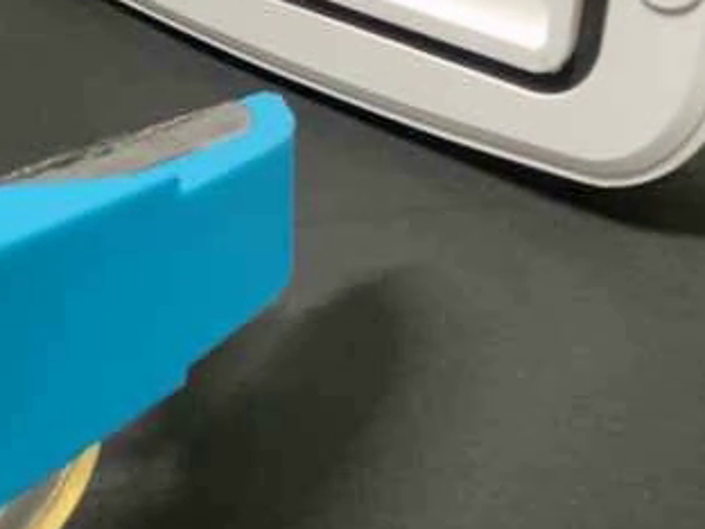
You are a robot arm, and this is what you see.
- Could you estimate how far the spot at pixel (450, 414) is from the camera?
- 17.5 centimeters
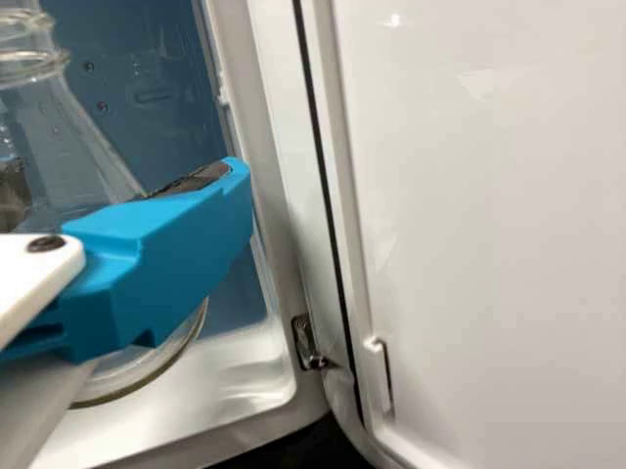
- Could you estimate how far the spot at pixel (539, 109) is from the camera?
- 10.0 centimeters
